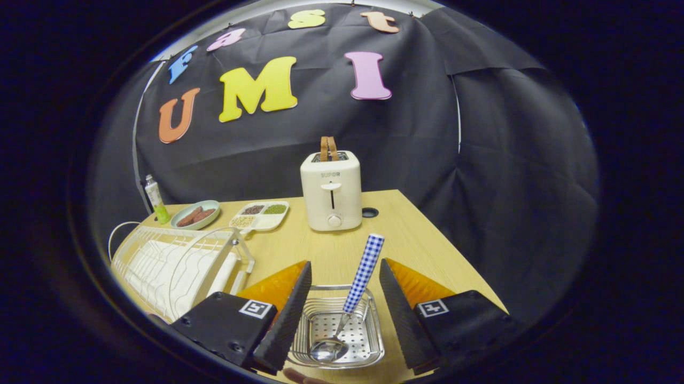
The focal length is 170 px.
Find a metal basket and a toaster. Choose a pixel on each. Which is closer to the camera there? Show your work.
Metal basket: pixel (321, 312), depth ≈ 17.4 cm
Toaster: pixel (331, 177), depth ≈ 31.9 cm
Comparison: 17.4 < 31.9
Answer: metal basket
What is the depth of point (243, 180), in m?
0.616
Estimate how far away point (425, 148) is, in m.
0.667
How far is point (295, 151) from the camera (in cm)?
60.9
